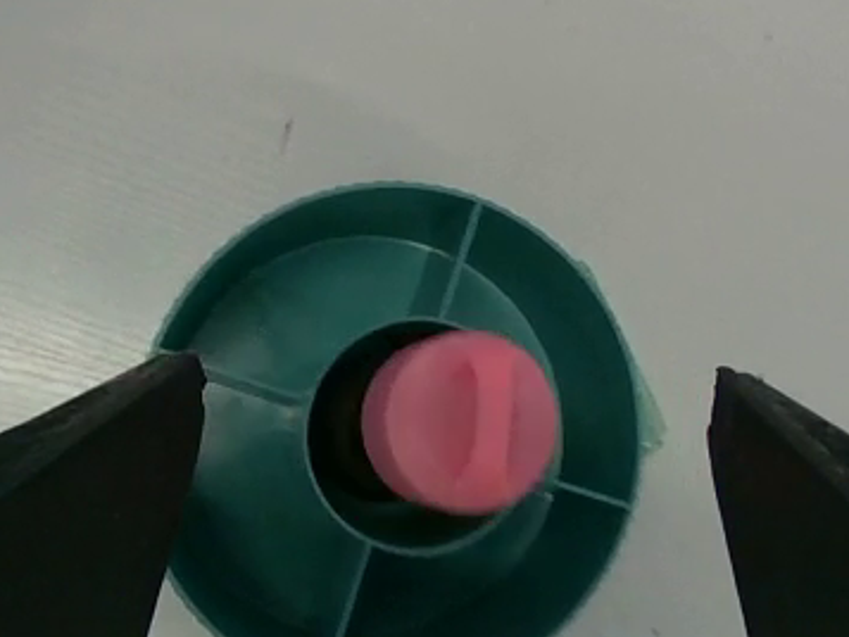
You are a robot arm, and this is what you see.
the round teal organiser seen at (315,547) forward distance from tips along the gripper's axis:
5.4 centimetres.
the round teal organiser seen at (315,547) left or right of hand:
Left.
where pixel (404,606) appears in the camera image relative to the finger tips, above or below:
Below.
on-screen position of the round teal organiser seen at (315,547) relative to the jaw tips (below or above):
Below.
